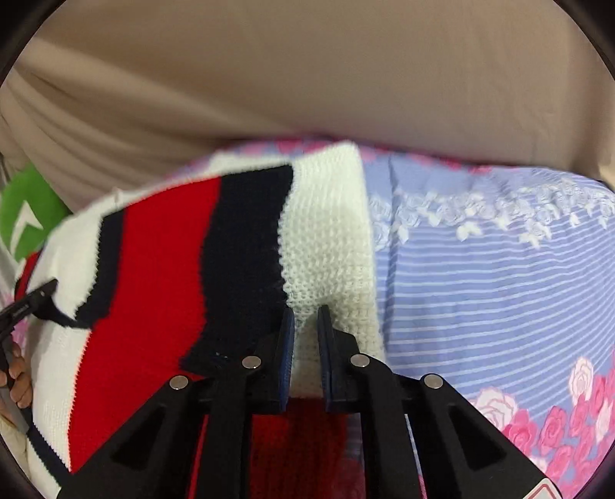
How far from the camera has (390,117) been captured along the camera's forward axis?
0.193 m

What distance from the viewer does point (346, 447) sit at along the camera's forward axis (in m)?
0.097

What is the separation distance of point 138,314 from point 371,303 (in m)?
0.184

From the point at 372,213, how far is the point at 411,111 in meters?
0.116

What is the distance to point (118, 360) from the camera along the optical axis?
138 mm

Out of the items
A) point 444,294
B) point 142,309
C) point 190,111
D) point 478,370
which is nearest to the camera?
point 478,370

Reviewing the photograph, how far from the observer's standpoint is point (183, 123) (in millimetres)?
236

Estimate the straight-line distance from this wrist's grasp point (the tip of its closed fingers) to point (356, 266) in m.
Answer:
0.045

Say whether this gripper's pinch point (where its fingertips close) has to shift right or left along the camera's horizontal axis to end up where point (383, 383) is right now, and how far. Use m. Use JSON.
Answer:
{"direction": "right", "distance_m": 0.025}

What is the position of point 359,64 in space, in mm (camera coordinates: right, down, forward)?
(47, -164, 151)

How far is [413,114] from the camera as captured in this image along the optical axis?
0.183 m

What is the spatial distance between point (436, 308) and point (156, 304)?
0.667 feet

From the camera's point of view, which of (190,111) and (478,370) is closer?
(478,370)

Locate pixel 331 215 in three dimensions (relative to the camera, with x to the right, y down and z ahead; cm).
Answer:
(1.9, -2.7, 16.3)

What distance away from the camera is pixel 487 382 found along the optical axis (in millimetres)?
89

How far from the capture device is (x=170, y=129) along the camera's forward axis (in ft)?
0.804

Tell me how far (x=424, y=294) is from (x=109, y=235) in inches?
12.15

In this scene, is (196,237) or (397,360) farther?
(196,237)

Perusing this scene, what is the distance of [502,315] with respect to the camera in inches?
4.24

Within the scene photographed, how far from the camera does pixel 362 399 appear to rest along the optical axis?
0.222 ft

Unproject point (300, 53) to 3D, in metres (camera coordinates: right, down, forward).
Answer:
(-0.005, -0.173, 0.149)

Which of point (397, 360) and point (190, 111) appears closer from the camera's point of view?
point (397, 360)

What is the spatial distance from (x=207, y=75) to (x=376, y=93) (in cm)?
16.7

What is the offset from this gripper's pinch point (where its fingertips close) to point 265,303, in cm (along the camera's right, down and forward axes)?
(-2.6, -0.5, 1.8)

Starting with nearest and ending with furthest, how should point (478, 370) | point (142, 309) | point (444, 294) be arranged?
1. point (478, 370)
2. point (444, 294)
3. point (142, 309)

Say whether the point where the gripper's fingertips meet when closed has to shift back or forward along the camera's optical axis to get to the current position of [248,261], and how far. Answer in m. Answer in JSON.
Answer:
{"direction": "forward", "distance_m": 0.036}

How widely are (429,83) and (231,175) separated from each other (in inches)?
8.14
